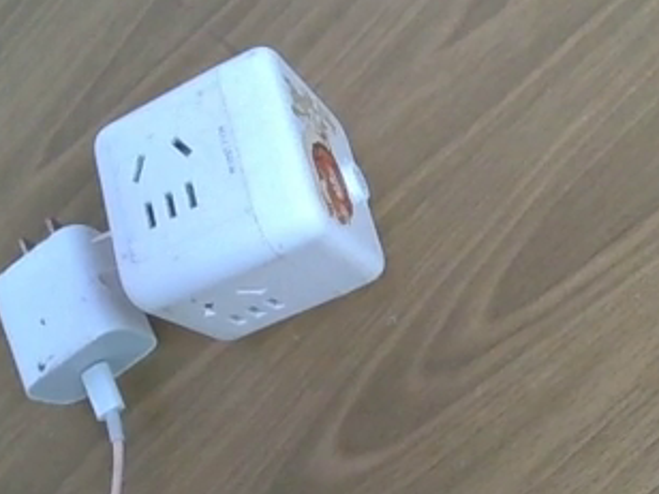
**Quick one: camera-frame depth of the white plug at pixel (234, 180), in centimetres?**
21 cm.

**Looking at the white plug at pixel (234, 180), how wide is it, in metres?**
0.07 m.

